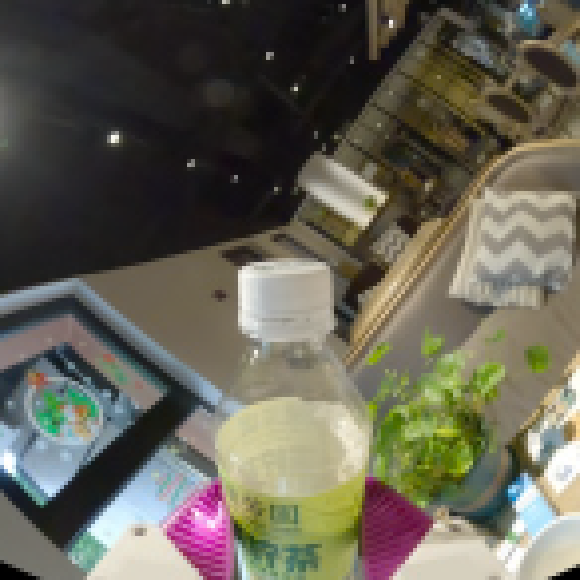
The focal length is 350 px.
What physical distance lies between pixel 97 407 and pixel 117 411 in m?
0.098

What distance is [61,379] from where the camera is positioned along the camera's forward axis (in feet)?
4.181

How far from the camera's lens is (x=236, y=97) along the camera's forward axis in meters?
3.221

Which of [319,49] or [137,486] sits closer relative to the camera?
[137,486]

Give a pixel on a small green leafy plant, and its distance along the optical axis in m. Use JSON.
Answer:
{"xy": [446, 415], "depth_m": 0.395}

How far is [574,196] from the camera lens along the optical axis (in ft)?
2.919

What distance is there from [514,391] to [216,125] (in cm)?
348.2

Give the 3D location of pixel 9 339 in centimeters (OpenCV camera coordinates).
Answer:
(-132.3, 17.2, 121.6)

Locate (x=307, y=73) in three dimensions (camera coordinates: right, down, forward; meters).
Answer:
(0.218, -2.932, 3.969)

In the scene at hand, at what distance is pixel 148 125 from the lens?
244.8cm

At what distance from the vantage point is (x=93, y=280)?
1.971 m

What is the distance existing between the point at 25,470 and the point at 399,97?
22.410ft

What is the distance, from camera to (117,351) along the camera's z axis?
1696mm

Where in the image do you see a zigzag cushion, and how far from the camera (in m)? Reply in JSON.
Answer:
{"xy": [518, 248], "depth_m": 0.980}

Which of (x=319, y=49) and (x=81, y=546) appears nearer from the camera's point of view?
(x=81, y=546)

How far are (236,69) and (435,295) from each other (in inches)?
115.60

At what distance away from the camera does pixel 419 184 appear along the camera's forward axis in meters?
5.464

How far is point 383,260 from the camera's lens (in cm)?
383.5

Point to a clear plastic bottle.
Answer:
[291, 454]
